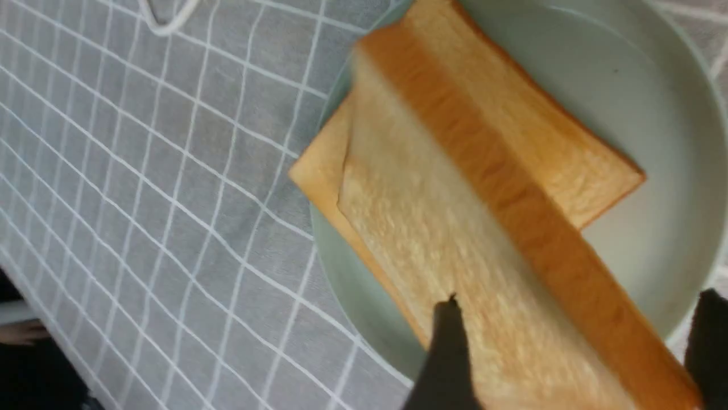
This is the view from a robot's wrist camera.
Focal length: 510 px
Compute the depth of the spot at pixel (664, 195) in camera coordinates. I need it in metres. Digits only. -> 0.205
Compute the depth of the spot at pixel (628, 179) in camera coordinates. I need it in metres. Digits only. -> 0.179
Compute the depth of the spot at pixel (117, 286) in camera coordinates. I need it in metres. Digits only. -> 0.481
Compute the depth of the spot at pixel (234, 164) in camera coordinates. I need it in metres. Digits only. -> 0.374
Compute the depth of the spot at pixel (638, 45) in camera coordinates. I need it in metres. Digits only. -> 0.207
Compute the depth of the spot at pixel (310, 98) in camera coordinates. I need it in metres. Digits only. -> 0.321
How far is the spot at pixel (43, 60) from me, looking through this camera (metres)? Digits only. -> 0.572
